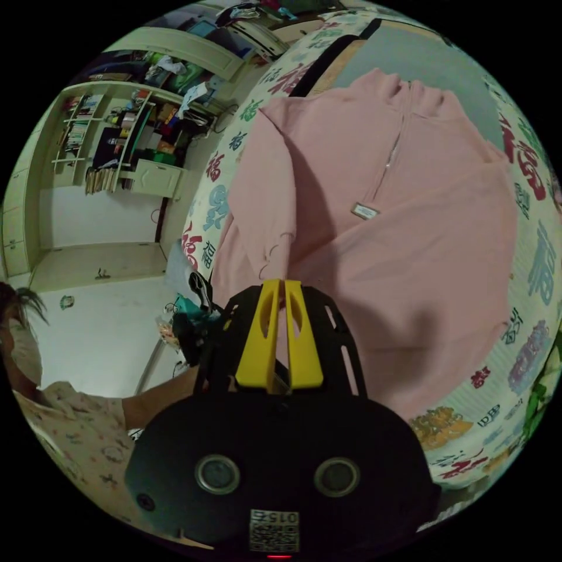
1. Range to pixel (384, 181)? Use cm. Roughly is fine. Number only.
18
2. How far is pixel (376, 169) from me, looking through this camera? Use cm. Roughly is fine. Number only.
18
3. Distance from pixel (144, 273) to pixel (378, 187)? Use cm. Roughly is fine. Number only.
258
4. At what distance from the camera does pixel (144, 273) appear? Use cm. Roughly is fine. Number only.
180
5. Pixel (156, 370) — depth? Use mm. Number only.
993
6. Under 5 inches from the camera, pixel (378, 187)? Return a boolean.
False
